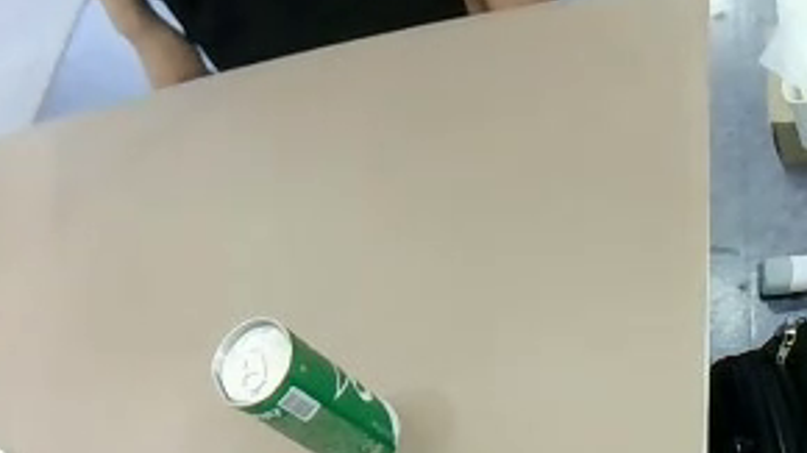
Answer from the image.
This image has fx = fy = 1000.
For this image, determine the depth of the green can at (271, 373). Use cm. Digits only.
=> 53
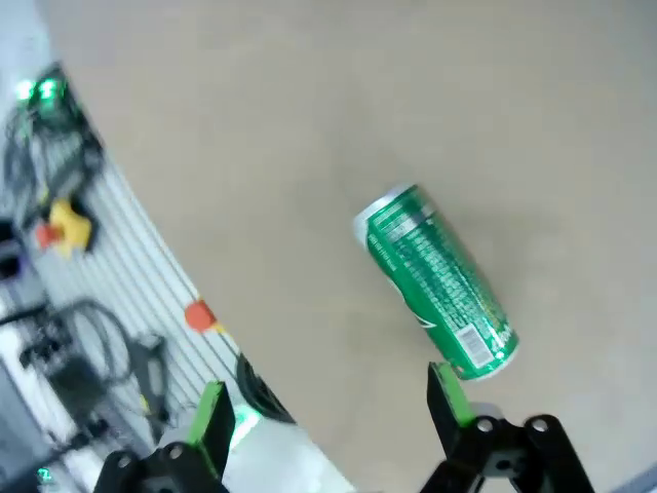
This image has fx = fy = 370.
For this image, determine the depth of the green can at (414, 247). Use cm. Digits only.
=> 22
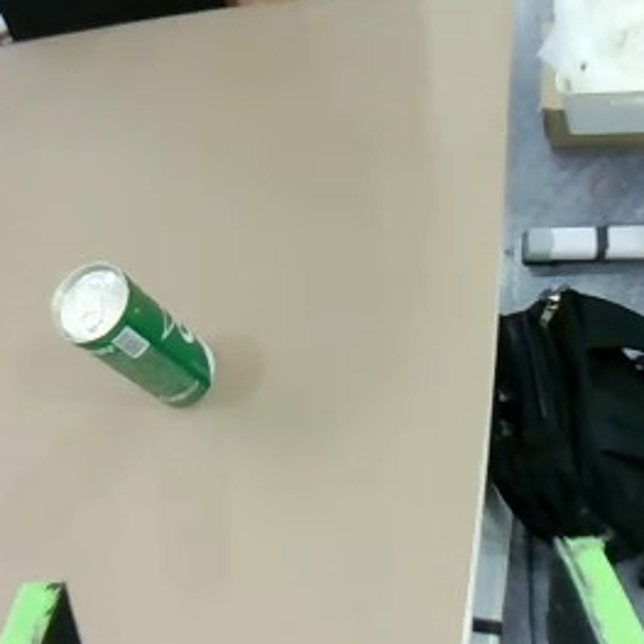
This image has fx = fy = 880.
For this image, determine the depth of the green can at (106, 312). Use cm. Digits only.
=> 52
